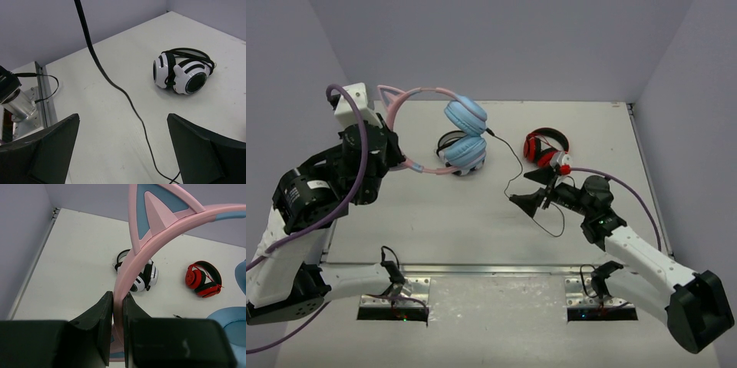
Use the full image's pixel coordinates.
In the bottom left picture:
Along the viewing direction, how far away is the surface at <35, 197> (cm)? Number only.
58.9

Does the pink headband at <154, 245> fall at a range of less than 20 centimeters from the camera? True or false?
true

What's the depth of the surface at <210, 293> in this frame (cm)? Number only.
61.1

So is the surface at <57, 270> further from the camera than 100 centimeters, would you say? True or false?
false

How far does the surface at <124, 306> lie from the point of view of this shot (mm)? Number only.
103

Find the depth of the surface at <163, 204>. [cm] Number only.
10.5

